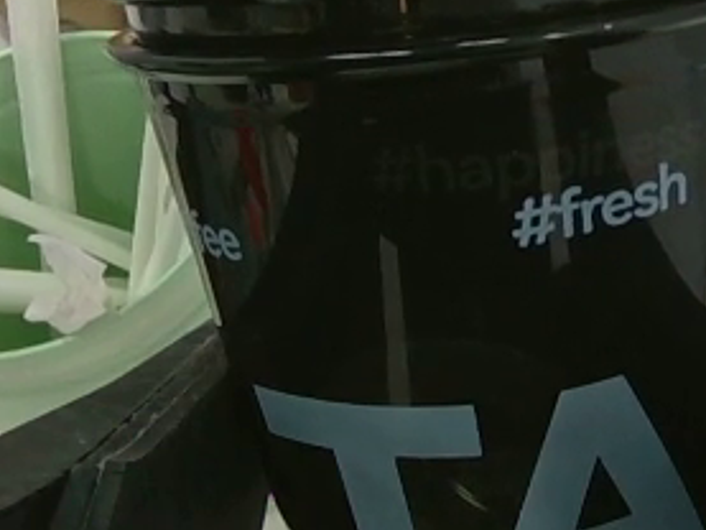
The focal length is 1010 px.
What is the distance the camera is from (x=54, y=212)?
321mm

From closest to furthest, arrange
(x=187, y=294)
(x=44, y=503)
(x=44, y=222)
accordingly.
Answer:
(x=44, y=503) < (x=187, y=294) < (x=44, y=222)

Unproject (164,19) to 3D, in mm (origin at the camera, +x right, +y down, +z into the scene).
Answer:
(-18, -24, 101)

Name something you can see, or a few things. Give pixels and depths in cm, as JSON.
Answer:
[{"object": "cup", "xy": [521, 261], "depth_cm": 9.7}]

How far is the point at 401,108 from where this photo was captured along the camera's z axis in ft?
0.296

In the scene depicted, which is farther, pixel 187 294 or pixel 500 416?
pixel 187 294

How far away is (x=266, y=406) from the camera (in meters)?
0.119

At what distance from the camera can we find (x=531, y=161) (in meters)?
0.092

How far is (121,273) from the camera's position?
0.337 m

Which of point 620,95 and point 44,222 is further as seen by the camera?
point 44,222

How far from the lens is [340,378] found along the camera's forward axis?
0.108 metres

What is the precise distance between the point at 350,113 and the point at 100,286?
16.6 cm

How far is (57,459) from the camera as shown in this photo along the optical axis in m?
0.098

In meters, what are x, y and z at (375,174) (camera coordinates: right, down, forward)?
(0.002, -0.008, 0.094)

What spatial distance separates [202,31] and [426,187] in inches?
1.03

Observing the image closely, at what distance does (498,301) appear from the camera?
0.098m
